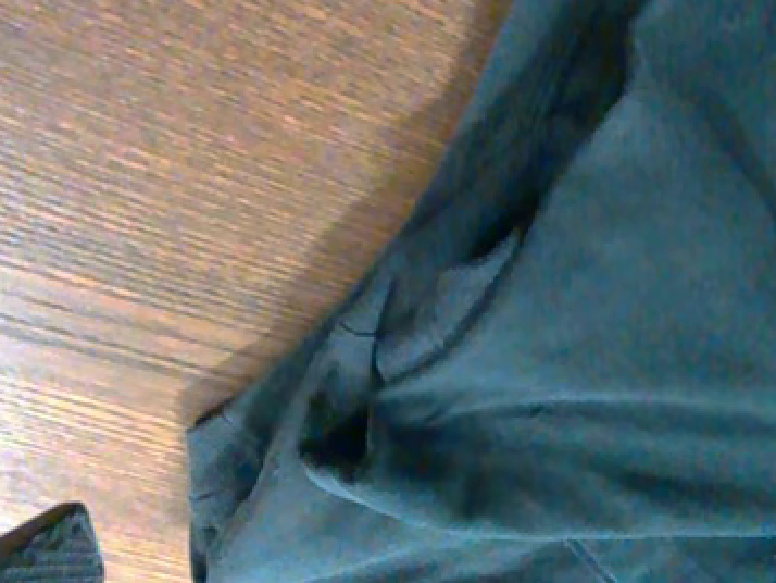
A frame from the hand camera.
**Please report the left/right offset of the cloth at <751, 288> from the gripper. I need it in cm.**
8.4 right

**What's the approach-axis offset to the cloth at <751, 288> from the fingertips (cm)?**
10.3

